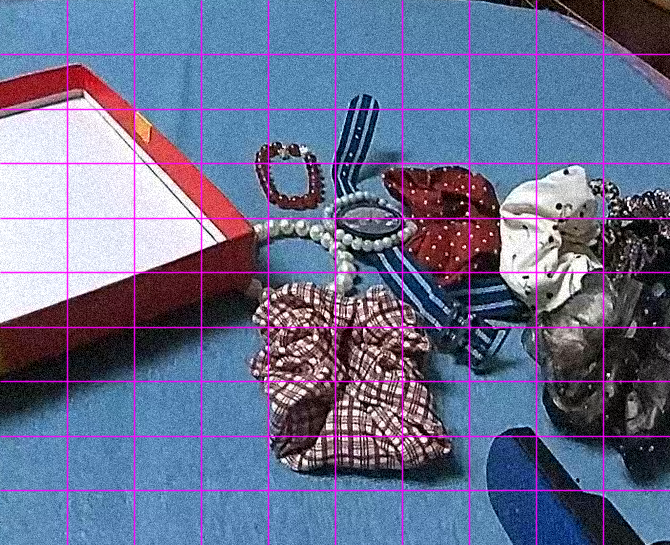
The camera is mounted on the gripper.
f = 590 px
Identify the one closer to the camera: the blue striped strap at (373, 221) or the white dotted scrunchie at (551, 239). The white dotted scrunchie.
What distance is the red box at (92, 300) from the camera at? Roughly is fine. 22 cm.
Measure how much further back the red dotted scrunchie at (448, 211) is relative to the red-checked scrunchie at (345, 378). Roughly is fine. 9 cm.
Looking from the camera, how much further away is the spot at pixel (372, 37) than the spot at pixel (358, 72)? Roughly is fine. 8 cm.
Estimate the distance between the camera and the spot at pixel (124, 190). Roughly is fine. 33 cm.
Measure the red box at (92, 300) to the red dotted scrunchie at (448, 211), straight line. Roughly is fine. 20 cm.
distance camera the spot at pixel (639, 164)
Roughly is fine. 46 cm.
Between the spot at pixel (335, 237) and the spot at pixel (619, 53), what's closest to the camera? The spot at pixel (335, 237).
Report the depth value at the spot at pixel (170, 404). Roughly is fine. 23 cm.
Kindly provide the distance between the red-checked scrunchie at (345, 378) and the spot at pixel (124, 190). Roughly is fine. 18 cm.
